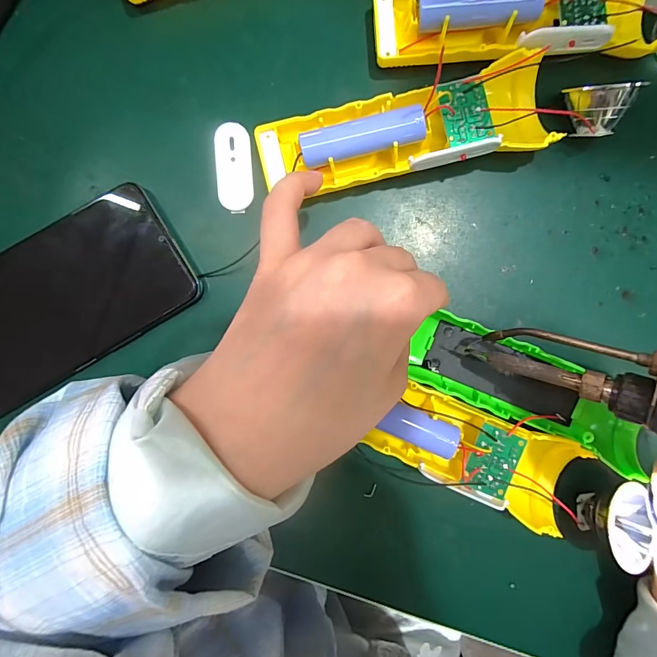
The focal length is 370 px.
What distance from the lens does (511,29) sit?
0.598ft

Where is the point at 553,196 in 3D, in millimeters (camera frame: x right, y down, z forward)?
(139, -82, 211)

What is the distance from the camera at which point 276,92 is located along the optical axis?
21.1cm

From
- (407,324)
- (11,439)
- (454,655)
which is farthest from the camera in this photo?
(454,655)

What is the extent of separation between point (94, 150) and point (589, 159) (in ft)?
0.967

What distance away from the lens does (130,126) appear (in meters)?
0.217

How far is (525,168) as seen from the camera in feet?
0.689

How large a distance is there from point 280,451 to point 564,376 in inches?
5.06

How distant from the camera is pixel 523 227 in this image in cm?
21.3

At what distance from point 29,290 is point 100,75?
20.7cm

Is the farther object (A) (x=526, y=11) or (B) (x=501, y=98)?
(B) (x=501, y=98)

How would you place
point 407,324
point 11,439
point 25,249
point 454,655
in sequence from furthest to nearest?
point 454,655, point 25,249, point 11,439, point 407,324

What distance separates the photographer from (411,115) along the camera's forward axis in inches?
7.00

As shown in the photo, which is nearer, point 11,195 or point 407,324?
point 407,324

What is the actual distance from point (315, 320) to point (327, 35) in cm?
18.8

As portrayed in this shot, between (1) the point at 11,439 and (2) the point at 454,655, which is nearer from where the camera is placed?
(1) the point at 11,439

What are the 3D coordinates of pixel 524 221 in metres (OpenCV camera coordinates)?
(0.122, -0.066, 0.213)

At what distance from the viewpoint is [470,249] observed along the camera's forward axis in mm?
215

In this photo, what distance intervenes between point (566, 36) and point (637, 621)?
1.064 ft

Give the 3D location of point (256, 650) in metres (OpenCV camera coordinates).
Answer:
(-0.039, 0.184, 0.233)

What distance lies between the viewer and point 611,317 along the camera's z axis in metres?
0.213

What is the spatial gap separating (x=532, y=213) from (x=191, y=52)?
0.222m

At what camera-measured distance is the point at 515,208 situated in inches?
8.36
